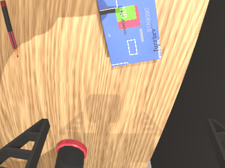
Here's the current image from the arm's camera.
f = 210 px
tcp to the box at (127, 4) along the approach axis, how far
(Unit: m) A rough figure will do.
Looks like 0.25 m.
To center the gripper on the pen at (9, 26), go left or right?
I'd say left.
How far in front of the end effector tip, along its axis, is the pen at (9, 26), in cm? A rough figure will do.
Still 28 cm.
